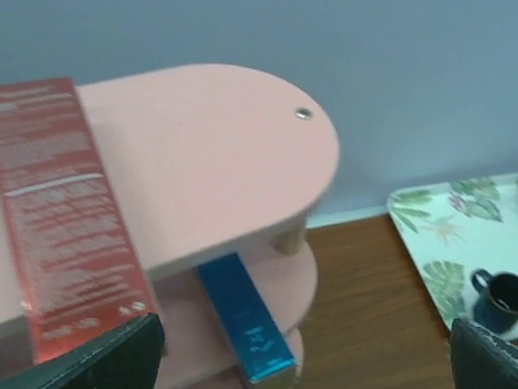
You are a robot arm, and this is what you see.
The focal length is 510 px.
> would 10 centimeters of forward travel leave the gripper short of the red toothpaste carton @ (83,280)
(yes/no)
No
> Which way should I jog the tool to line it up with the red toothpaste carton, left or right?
Left
